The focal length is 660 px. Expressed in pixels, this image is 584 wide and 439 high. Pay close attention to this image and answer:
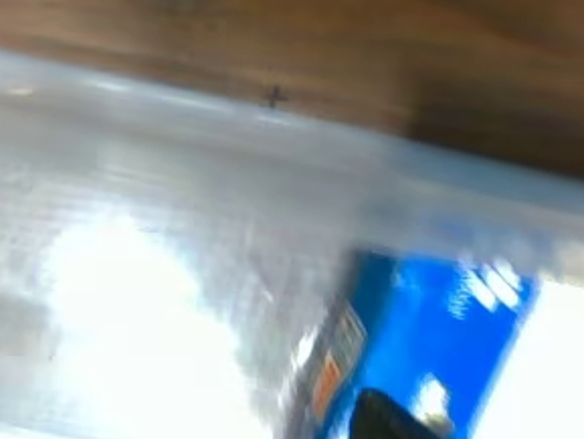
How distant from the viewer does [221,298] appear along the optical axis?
0.588ft

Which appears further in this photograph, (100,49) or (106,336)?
(106,336)

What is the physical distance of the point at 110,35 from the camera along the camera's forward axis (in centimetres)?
15.6

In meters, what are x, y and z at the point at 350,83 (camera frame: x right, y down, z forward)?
(0.014, -0.033, 0.167)

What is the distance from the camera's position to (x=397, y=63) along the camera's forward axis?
16.6 centimetres

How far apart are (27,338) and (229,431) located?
0.065 m

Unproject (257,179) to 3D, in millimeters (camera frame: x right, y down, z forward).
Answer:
(-9, -10, 170)

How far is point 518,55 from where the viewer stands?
169 mm

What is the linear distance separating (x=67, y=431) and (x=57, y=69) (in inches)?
4.20

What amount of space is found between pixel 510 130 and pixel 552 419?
0.269 ft

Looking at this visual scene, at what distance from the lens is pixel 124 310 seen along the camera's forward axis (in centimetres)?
17.8

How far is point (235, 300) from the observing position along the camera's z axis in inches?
7.08

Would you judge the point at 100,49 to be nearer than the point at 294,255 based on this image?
Yes

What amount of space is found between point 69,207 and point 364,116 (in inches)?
3.12

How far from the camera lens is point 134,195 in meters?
0.168

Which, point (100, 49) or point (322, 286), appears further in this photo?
point (322, 286)

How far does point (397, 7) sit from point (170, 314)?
98mm

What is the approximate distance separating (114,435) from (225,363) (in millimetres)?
41

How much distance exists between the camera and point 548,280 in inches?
7.30

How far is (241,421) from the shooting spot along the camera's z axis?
19.2 centimetres

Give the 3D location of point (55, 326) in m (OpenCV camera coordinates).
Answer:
(-0.067, 0.031, 0.177)
